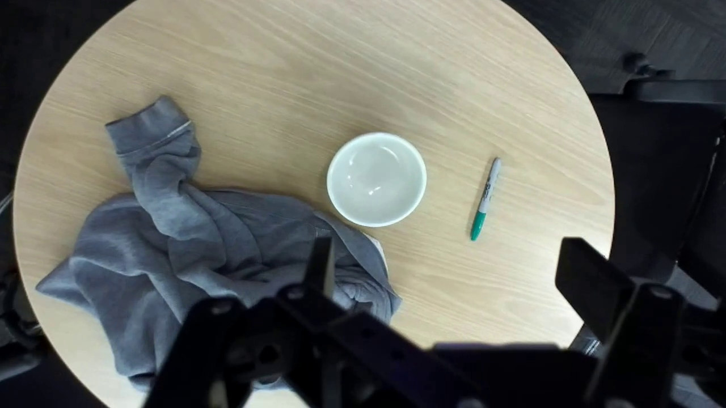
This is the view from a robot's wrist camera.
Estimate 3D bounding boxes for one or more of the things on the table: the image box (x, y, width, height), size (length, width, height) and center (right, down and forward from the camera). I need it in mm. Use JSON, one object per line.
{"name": "white bowl", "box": [327, 133, 100, 94], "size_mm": [126, 120, 59], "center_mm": [17, -37, 569]}
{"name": "green marker pen", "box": [471, 158, 30, 83], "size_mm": [125, 14, 21], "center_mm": [181, -6, 619]}

